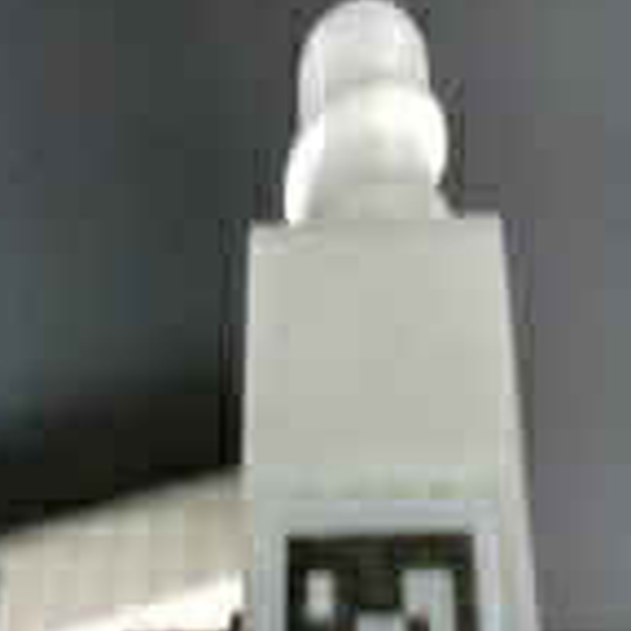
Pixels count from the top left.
> Give the 3D distance separating the spot at (558,256) and the spot at (602,624). Give it in centimeters. Number only.
6.2
> Distance of the spot at (6,19) from the lens? Give it in centimeters. Number only.
15.3
> The spot at (602,624) and the spot at (116,146): which one is nearer to the camera?
spot at (116,146)
